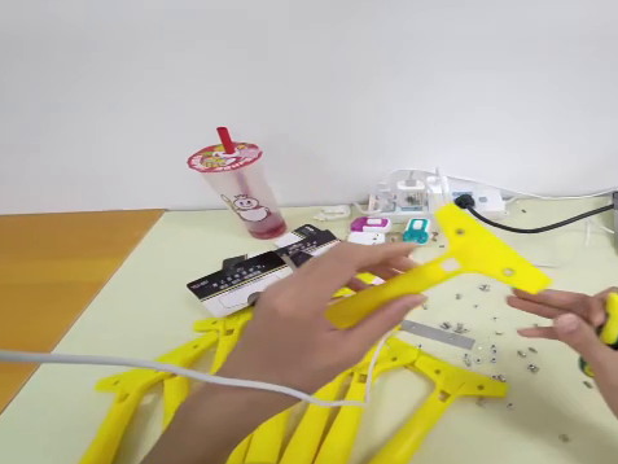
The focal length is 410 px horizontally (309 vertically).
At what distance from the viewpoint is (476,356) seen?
42.0cm

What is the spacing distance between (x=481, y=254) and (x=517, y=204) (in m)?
0.432

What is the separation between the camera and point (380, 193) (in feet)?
2.136

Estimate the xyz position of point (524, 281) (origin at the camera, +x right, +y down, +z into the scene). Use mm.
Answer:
(140, 43, 241)

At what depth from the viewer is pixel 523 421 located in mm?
349

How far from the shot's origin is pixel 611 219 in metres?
0.522

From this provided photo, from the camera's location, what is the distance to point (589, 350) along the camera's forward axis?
23.8cm

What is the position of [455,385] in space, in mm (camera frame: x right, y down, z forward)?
(148, 207, 388)

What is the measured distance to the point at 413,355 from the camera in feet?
1.397

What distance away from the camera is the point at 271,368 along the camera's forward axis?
9.41 inches

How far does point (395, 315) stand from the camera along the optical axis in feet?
0.865

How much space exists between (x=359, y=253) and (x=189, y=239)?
51.3 centimetres

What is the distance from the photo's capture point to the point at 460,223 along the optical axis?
0.877ft

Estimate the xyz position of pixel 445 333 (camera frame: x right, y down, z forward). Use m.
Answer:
(0.159, 0.159, 0.454)

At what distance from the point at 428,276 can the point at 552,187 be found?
44.6cm
